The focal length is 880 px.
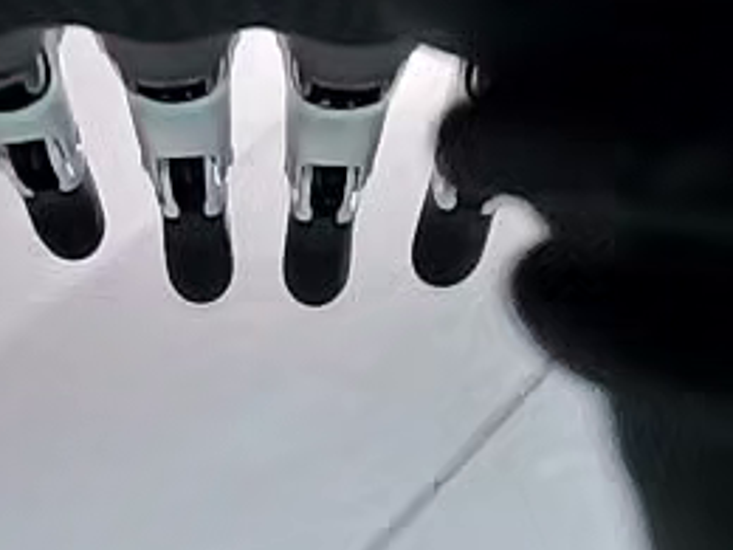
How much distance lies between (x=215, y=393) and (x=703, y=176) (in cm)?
67.7

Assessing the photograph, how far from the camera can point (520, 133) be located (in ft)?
0.28

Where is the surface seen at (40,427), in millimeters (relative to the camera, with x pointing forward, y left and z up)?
(775, 303, -139)

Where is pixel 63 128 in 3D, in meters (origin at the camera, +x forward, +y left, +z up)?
(0.158, 0.055, 0.026)

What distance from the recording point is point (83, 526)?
662 mm

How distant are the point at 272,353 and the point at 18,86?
61.5cm

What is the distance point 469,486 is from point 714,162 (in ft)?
1.74

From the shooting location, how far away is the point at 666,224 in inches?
3.21

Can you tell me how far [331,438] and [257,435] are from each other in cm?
6.3

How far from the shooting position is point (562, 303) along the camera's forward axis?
92 mm

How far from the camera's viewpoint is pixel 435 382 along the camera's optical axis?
664 millimetres

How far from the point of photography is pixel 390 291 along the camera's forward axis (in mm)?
767

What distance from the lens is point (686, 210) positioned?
8.0cm

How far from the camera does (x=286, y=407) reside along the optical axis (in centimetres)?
69.0

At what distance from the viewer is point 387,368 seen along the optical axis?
0.69m

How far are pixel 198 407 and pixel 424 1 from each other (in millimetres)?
669

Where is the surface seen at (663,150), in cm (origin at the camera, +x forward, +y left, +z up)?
(7.8, -2.4, 1.0)

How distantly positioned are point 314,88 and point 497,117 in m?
0.08
